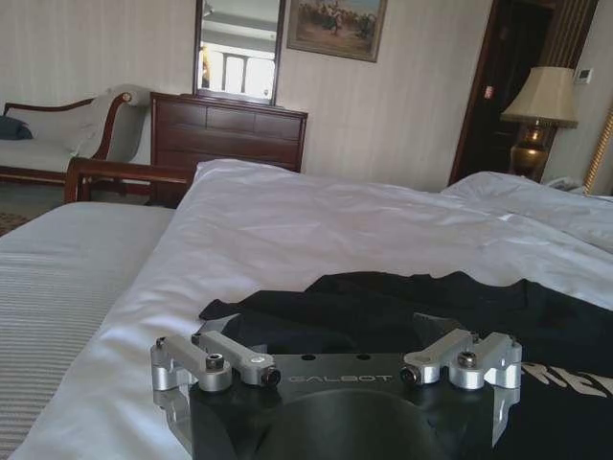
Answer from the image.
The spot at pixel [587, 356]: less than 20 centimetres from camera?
No

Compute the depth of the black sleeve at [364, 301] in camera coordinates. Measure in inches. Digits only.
18.0

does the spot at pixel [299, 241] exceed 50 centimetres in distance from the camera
Yes

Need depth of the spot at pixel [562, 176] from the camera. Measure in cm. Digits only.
240.4

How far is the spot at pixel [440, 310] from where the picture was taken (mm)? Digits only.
486

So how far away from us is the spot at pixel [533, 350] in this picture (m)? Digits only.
0.462

